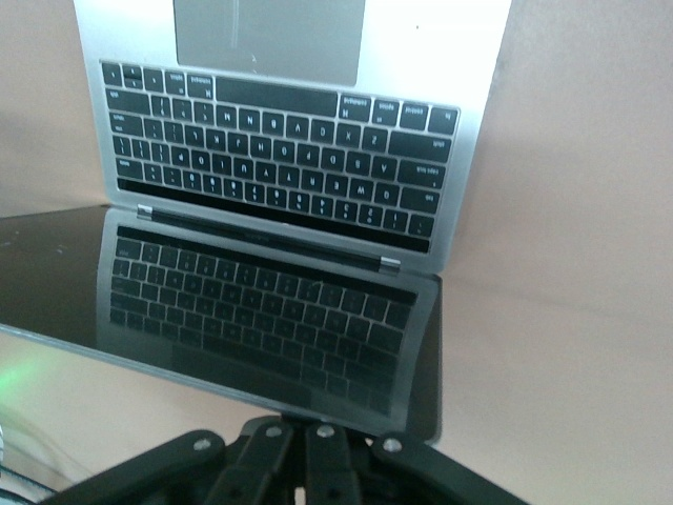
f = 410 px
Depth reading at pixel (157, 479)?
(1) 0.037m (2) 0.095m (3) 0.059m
2
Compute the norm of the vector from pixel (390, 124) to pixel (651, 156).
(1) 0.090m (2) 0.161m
2
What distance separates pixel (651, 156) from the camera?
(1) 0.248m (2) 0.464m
1
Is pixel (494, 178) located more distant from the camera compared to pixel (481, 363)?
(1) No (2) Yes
1
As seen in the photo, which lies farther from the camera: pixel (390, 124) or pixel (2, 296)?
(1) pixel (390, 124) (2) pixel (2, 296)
1
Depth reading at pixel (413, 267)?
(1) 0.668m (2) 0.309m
2
